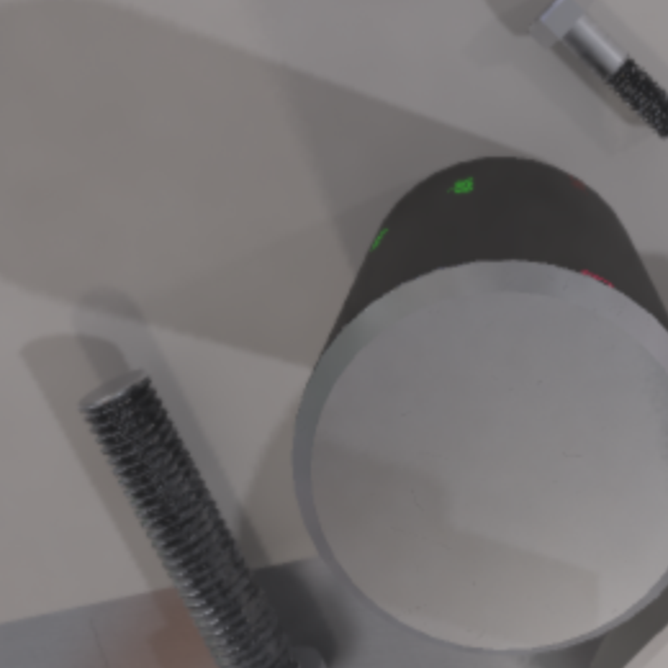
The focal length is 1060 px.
The distance between the camera and the bolt @ (217, 584) comes out to 29.8 centimetres.
The distance between the camera and the can @ (504, 420) comes out to 17.8 centimetres.
The distance between the camera and the surface at (273, 340) comes out to 29.9 centimetres.
The distance between the camera and the surface at (569, 484) comes out to 18.0 centimetres.
The distance between the camera and the surface at (384, 91) comes out to 27.1 centimetres.
The distance between the camera and the surface at (543, 186) comes out to 23.6 centimetres.
From the lens, the surface at (224, 633) is about 30.2 centimetres away.
Along the camera's viewing axis, the surface at (291, 322) is 29.6 centimetres out.
